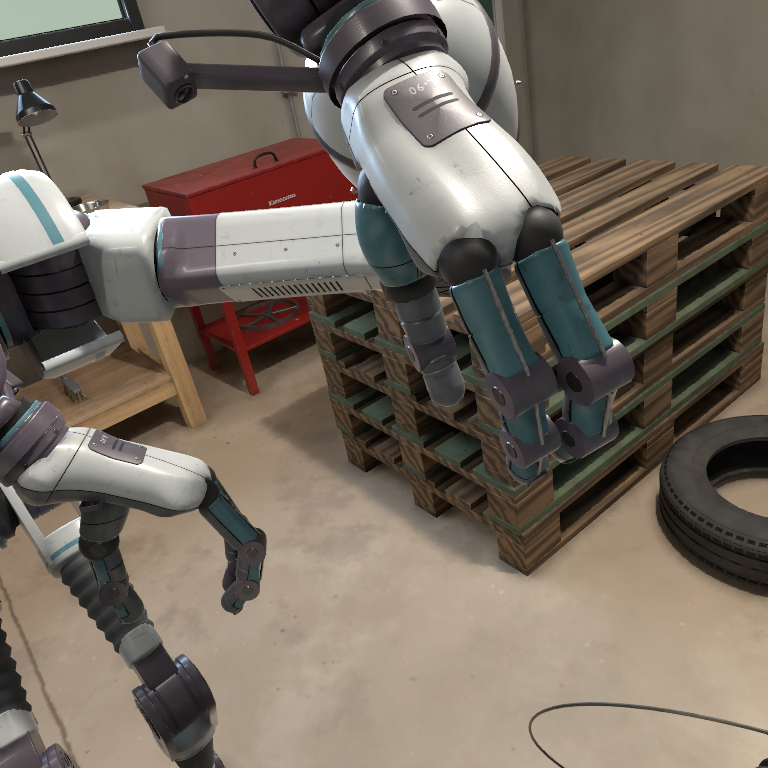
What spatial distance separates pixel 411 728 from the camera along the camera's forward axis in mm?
1456

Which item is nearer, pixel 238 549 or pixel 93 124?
pixel 238 549

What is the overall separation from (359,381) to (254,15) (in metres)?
1.895

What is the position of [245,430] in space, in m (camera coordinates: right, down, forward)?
(-0.541, 0.182, 2.656)

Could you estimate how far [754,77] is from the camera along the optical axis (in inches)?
124.34

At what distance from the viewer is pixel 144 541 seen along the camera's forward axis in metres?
2.172

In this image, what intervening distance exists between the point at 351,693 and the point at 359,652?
4.37 inches

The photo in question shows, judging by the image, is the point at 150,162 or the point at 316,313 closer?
the point at 316,313

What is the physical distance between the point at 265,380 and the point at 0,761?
83.53 inches

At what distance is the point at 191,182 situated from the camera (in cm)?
262.7

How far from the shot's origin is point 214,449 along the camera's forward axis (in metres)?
2.576

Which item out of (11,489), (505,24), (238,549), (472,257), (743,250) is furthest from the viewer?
(505,24)

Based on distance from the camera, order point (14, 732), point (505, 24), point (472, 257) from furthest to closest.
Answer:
point (505, 24) > point (14, 732) > point (472, 257)

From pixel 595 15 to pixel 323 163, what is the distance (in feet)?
6.381

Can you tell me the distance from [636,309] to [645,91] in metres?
2.438

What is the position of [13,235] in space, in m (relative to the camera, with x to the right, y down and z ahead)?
(-0.380, -0.152, 0.697)

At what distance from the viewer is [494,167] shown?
10.82 inches

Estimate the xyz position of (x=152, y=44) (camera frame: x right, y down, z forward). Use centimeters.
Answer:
(-11.5, -16.8, 33.7)

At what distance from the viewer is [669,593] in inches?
64.42

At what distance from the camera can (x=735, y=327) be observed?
210.7 cm

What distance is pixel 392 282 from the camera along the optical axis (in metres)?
0.345

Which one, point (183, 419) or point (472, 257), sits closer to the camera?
point (472, 257)

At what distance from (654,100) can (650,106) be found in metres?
0.038
